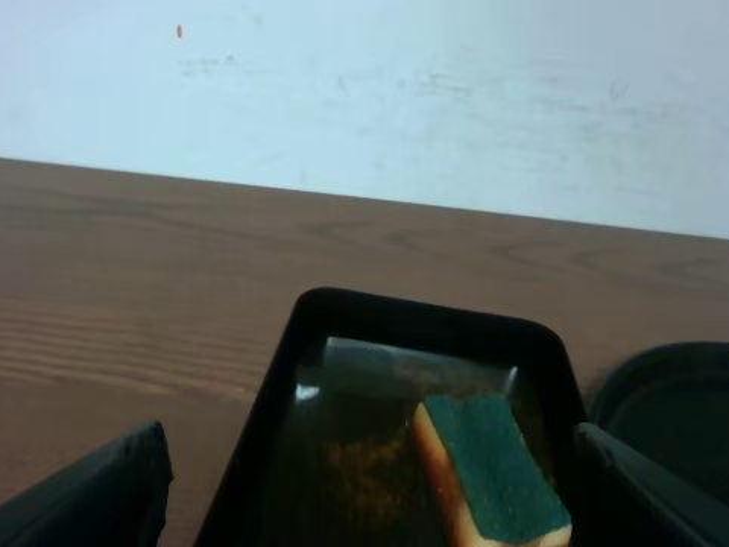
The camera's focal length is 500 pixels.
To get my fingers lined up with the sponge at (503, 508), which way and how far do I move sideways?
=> 6.7 centimetres right
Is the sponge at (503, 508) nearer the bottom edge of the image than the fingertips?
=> yes
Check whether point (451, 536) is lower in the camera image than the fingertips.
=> yes
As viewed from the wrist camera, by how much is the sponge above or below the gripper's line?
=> 13.3 centimetres down
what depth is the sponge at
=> 23.6 centimetres
